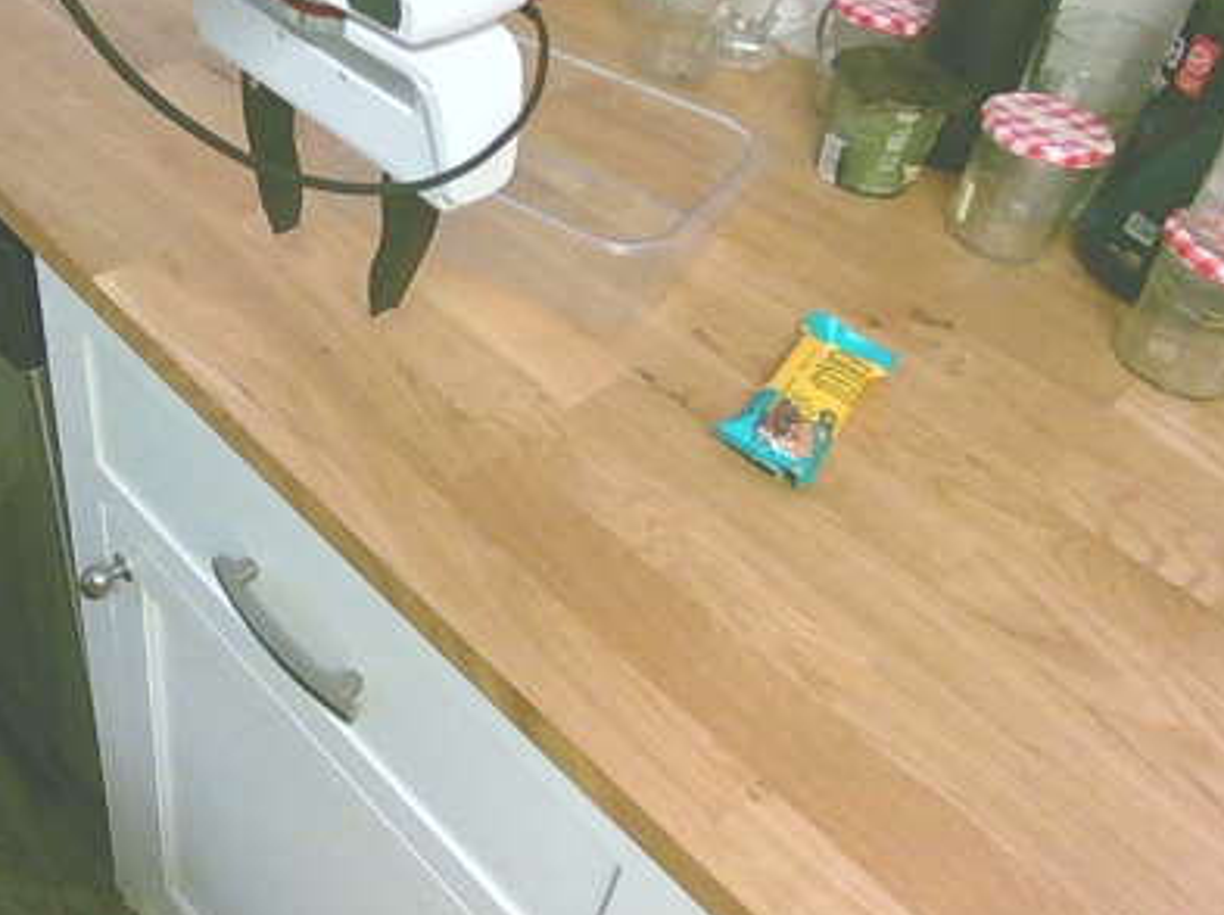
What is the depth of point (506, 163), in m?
0.525
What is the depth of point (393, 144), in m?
0.532
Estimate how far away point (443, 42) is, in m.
0.487
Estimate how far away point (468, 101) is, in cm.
49.2
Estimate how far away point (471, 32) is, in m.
0.495
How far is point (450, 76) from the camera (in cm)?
48.3
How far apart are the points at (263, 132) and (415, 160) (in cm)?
13.2
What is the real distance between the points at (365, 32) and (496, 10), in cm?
5.5
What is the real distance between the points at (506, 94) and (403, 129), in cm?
4.8
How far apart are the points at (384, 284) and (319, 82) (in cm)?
10.4
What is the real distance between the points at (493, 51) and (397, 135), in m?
0.059
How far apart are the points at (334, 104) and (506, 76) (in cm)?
9.1
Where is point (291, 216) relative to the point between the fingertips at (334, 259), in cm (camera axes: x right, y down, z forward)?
-2.5, -2.4, 1.9
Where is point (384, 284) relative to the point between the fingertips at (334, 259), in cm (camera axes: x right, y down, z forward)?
2.9, 1.3, -4.7
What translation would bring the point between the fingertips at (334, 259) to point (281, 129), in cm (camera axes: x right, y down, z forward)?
-2.5, -6.7, -2.0
